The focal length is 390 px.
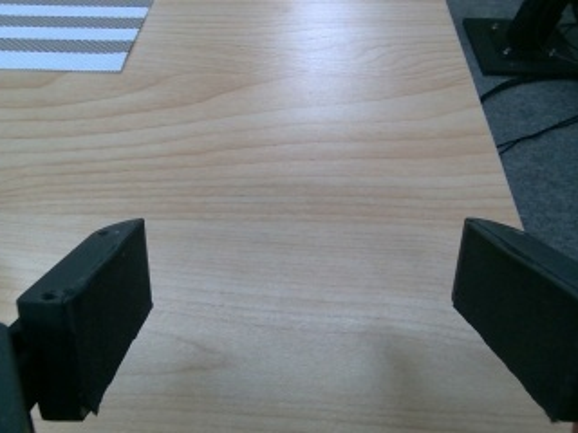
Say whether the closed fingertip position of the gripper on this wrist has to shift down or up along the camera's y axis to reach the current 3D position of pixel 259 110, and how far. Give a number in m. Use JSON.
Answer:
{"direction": "up", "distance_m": 0.054}

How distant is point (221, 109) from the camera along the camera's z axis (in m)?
0.177

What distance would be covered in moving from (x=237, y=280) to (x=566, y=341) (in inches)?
3.59

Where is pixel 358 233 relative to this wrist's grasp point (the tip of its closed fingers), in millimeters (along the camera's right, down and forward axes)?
(22, 0, 31)

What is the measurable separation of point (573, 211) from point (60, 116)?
107.9cm

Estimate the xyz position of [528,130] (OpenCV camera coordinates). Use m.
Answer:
(0.642, -0.231, 1.080)

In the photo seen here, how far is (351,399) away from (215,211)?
0.078 metres

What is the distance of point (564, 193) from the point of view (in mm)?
966

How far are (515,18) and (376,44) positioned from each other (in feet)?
4.259

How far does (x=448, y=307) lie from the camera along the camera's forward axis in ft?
0.423

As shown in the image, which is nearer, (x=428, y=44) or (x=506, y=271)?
(x=506, y=271)

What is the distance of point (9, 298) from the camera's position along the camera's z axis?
0.413 ft

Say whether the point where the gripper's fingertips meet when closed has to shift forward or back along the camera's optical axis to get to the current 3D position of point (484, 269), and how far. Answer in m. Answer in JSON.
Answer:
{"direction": "back", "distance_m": 0.027}

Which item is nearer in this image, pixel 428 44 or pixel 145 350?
pixel 145 350

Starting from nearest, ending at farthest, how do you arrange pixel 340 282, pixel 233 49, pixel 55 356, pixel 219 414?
pixel 55 356 < pixel 219 414 < pixel 340 282 < pixel 233 49

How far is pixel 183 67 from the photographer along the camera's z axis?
193mm

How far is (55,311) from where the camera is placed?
2.33 inches

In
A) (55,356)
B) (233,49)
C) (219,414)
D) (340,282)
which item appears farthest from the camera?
(233,49)

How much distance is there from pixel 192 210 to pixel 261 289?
42 millimetres

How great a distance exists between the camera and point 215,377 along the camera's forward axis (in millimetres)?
115

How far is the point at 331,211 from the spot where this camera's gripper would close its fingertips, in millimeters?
38

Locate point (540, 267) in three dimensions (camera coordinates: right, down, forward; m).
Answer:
(0.045, 0.009, 0.072)

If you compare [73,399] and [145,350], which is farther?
[145,350]

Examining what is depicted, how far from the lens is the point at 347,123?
174 mm

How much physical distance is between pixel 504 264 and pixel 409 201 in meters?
0.073

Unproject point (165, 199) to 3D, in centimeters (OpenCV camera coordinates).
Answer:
(-4.8, -0.7, 15.0)

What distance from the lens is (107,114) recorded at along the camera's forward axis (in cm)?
17.4
